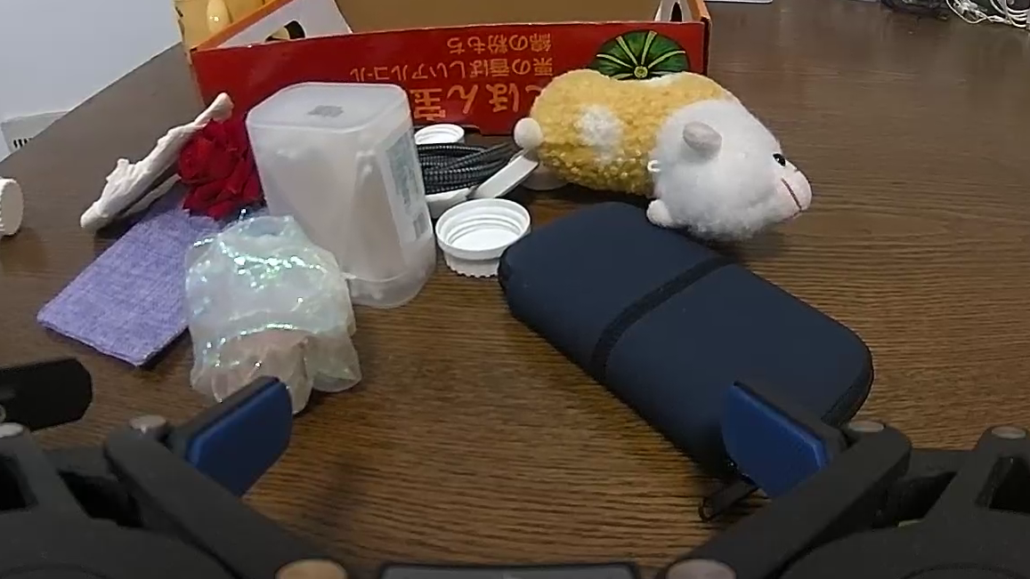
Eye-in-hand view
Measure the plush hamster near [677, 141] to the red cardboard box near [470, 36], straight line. approx. 16.1 cm
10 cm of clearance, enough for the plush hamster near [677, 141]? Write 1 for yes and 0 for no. 1
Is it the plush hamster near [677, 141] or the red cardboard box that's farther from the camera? the red cardboard box
